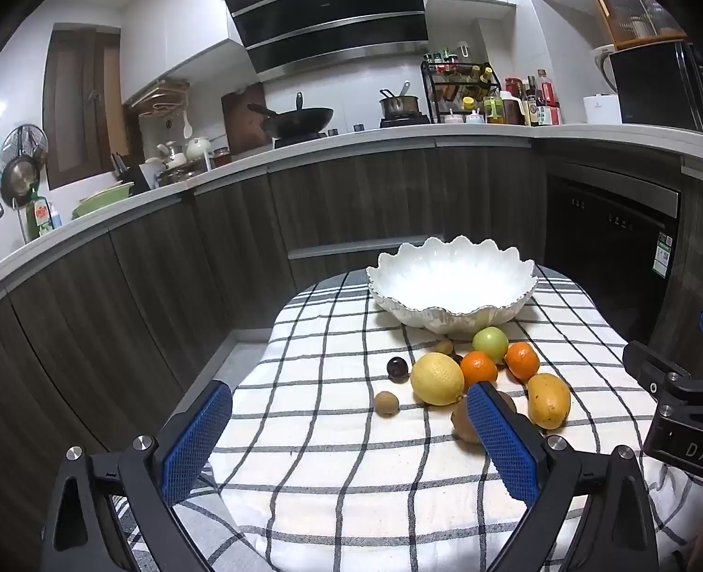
which of the dark plum near (397, 368) and the yellow mango near (548, 399) does the camera see from farther away
[A] the yellow mango
[B] the dark plum
[B]
What depth would a depth sensor at the camera report for the counter near (306, 157)?
[A] 1688mm
[B] 906mm
[B]
distance from camera to the green apple near (490, 343)?
[A] 309mm
[B] 156mm
[A]
Of point (262, 85) and the white scalloped bowl near (451, 287), which one is farther from the camera?
[A] point (262, 85)
[B] the white scalloped bowl near (451, 287)
[A]
Depth ordering question: the table near (353, 497) in front of the lemon near (436, 378) relative to the camera?
[A] No
[B] Yes
[B]
